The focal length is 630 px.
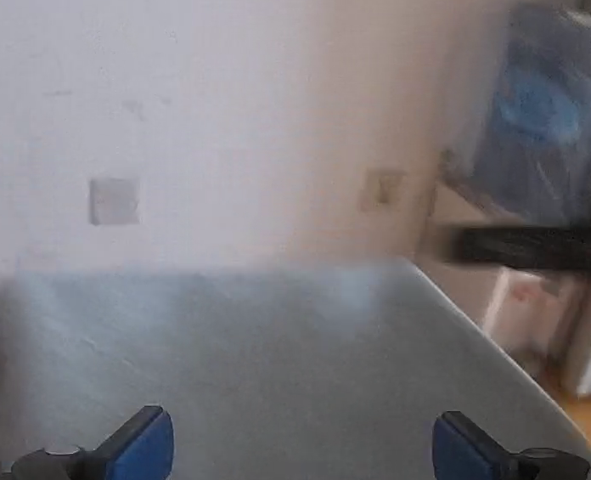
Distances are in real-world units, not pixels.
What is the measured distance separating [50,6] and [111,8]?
9.7cm

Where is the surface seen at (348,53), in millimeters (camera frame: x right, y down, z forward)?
(94, -332, 1102)

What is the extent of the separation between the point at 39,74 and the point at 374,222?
71.9 cm

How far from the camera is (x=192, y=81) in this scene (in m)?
1.03

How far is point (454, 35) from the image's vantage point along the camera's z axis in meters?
1.15

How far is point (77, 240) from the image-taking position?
3.592 feet

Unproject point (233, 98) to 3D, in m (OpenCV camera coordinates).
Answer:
(-0.107, -0.244, 1.072)

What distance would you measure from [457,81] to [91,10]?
700 mm

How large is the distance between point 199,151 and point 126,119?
14.4cm

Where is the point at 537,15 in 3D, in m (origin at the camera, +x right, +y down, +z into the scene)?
(0.437, -0.412, 1.049)

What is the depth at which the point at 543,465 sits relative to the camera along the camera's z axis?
8.9cm

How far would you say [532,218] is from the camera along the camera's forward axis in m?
1.15

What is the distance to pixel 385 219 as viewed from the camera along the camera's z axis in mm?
1316

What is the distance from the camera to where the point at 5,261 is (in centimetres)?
105.7

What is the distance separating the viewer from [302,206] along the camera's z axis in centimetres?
123.0

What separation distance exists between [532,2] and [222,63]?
64.0 cm

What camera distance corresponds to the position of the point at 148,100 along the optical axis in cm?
102.1

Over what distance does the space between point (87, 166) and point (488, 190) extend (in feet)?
2.44
